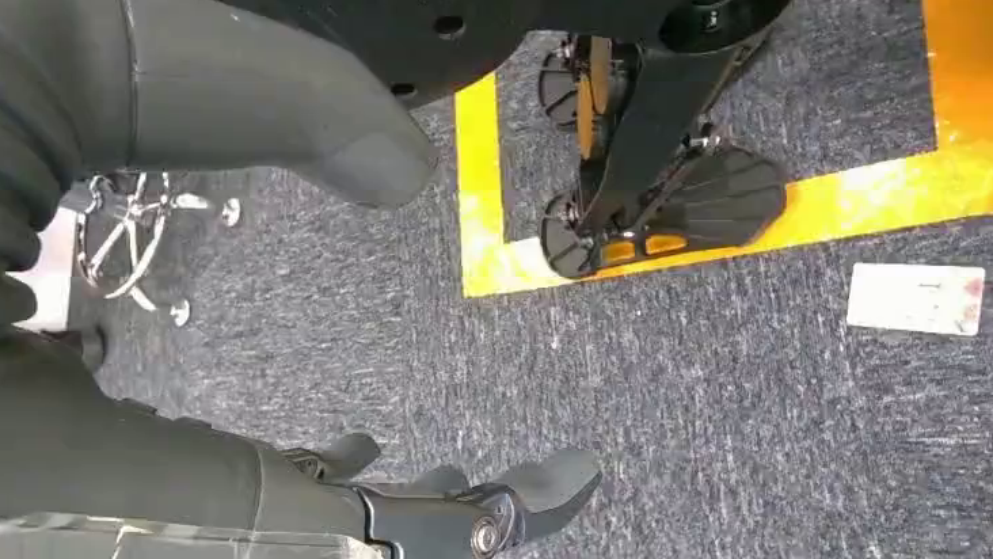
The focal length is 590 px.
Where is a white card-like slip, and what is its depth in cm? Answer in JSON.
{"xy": [914, 297], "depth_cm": 49.7}
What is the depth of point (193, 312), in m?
1.05
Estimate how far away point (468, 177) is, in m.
0.76
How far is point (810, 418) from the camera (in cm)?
53.2
